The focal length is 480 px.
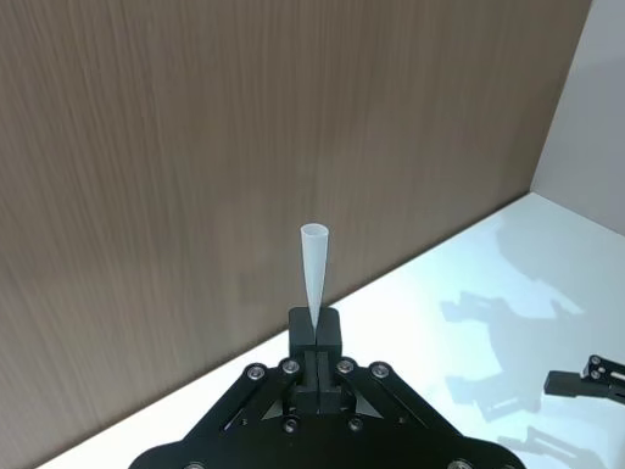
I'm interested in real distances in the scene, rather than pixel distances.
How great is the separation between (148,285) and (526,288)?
17.70 inches

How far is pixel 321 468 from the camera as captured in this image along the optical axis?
12.3cm

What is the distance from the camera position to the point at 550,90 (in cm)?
63.4

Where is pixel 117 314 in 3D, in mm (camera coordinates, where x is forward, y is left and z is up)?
(373, 153, -63)

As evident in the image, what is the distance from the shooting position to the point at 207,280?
41.7cm

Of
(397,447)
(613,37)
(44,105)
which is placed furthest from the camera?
(613,37)

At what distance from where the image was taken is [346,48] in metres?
0.377

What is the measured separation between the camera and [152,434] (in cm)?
42.3

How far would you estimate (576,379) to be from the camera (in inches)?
12.02

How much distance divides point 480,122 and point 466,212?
5.73 inches

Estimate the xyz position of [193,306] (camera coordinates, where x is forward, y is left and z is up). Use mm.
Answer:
(421, 105, -63)

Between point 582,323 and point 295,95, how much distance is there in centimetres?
42.2

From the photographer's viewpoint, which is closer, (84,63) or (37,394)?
(84,63)

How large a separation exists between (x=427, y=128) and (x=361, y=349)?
0.790 ft

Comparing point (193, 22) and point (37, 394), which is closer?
point (193, 22)

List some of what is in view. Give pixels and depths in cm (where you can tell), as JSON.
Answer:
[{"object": "wood-panelled wall", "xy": [212, 105], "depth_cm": 32.9}, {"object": "straw", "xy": [311, 267]}]

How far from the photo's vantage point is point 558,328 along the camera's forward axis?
0.546 metres

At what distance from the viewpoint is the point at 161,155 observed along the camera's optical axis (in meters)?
0.324
